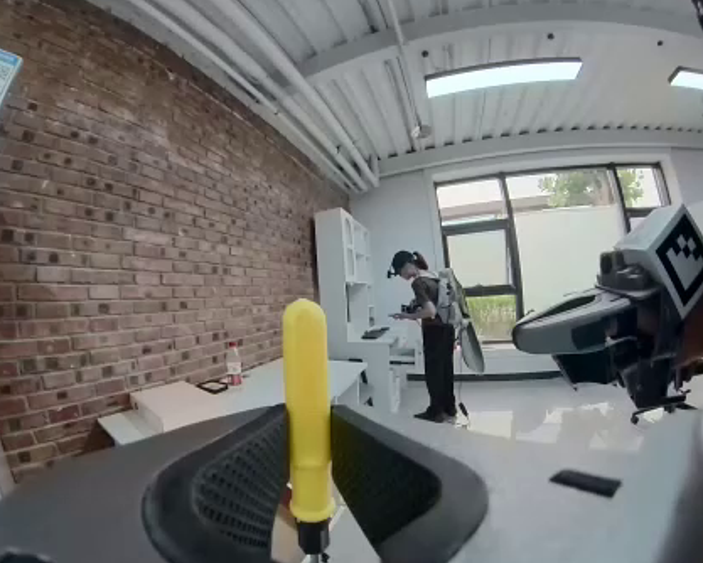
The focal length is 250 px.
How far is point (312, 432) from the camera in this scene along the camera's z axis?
0.096 m

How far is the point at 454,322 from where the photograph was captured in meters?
1.992

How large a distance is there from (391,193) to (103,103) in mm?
3078

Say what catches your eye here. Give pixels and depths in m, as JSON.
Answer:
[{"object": "yellow screwdriver", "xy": [307, 413], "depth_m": 0.096}]

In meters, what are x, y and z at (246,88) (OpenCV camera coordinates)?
(-0.605, -1.223, 1.276)

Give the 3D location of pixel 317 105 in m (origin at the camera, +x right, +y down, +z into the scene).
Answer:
(-0.201, -1.266, 1.605)

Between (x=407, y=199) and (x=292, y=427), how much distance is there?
11.065 feet

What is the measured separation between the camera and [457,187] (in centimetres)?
326.9

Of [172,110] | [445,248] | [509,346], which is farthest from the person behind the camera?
[445,248]

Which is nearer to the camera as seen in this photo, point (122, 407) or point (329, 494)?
point (329, 494)

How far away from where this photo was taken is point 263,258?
1573 millimetres

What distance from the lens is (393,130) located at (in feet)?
8.702

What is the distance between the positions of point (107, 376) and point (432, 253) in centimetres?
314.6

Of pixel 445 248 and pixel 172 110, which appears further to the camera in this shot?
pixel 445 248

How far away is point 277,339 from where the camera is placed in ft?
5.403

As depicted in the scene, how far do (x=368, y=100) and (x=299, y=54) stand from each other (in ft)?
2.802

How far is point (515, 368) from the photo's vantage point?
9.041 feet

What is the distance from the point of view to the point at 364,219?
10.972ft
